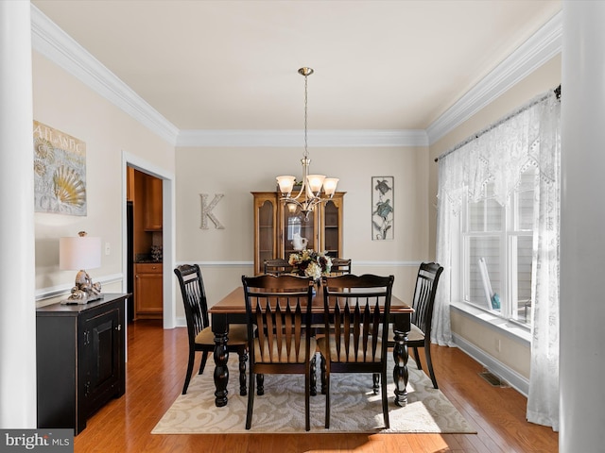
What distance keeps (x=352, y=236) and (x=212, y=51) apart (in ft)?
10.2

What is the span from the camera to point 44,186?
2543 mm

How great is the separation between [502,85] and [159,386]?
3.92m

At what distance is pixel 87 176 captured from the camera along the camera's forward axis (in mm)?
3102

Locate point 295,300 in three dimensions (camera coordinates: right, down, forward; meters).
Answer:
(-0.05, 0.57, 2.85)

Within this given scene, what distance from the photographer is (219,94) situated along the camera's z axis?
3.78 meters

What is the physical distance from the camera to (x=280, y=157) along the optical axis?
5.19 m

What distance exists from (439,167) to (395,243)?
1.21 metres

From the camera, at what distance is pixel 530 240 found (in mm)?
3139

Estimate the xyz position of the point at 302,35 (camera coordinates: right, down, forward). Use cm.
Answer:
(0, -136, 263)

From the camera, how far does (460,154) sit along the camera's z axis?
394 cm

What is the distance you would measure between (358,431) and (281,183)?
1.99 metres

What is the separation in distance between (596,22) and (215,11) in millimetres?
2045

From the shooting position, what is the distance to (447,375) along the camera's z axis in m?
3.37

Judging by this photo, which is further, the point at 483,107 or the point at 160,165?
the point at 160,165

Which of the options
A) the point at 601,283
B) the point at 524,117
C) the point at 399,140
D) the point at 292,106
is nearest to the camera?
the point at 601,283

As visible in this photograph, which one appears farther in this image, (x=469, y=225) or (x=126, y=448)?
(x=469, y=225)

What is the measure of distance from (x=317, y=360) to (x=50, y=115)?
309cm

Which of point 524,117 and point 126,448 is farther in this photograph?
point 524,117

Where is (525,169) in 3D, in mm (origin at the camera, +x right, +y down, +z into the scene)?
(1707, -438, 2842)

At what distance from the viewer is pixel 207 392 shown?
9.93 feet

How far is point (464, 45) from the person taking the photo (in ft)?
9.22

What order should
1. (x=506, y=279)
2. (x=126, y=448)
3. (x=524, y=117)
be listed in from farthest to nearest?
(x=506, y=279) → (x=524, y=117) → (x=126, y=448)
